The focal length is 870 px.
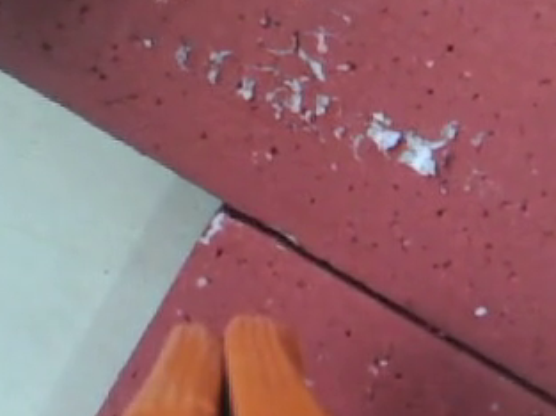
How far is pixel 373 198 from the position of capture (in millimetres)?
170

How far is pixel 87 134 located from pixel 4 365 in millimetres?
67

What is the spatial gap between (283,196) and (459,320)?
0.04m

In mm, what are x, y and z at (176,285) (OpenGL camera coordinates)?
(-20, -15, -174)

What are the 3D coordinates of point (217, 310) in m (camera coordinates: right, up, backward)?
(-0.012, -0.020, -0.174)

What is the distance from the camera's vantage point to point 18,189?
22.6cm

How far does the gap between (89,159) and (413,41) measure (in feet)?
0.32

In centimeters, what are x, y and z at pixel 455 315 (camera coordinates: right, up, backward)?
(3.4, -2.1, -17.3)

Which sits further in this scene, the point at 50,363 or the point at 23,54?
the point at 50,363

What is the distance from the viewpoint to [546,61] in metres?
0.16

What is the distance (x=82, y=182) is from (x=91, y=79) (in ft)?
0.20

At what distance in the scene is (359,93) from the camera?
167mm

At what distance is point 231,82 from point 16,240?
92mm

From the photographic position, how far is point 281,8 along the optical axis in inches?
6.48

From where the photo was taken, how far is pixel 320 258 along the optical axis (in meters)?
0.17

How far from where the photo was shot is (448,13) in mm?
163

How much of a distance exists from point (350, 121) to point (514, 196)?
0.03 m

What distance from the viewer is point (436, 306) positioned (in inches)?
6.83

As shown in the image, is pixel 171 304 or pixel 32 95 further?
pixel 32 95

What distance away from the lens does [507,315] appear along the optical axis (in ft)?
0.57

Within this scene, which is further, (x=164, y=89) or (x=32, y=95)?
(x=32, y=95)
